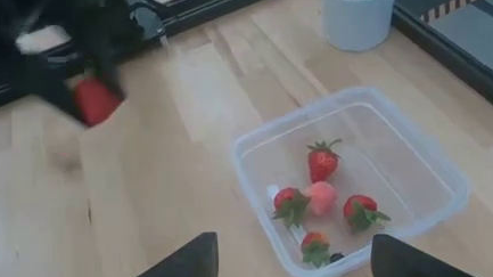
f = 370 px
required jaw opening for the berry at (97, 98) ... 36 mm
camera-nearest of the berry at (97, 98) and the tupperware at (352, 177) ... The berry
est. distance the berry at (97, 98) to the tupperware at (352, 177) ... 257 mm
